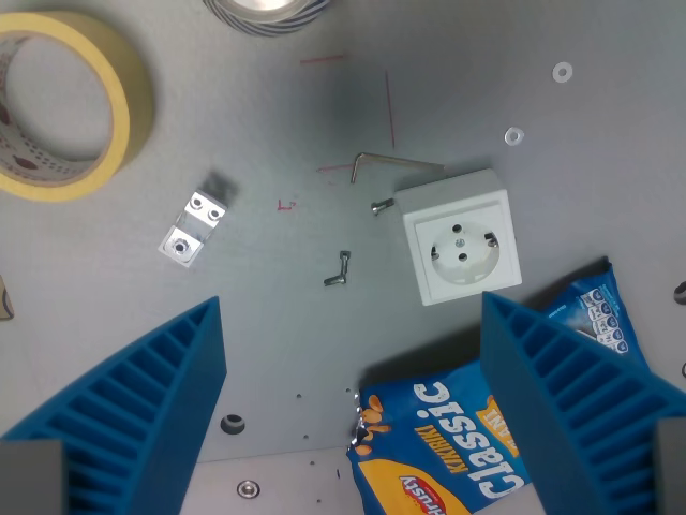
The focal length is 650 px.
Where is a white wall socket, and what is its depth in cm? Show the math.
Pixel: (456, 219)
Edges: (447, 180), (474, 293)
Apparent size = √((474 - 447)² + (293 - 180)²) = 116 px
Actual size ≈ 7.2 cm
Depth = focal length · actual size / apparent size = 650 · 7.2 / 116 = 40.3 cm
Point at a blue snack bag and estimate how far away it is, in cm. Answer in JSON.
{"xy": [434, 451], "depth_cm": 44.6}
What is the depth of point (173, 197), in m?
0.415
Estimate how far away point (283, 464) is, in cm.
49.6
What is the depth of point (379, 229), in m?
0.425
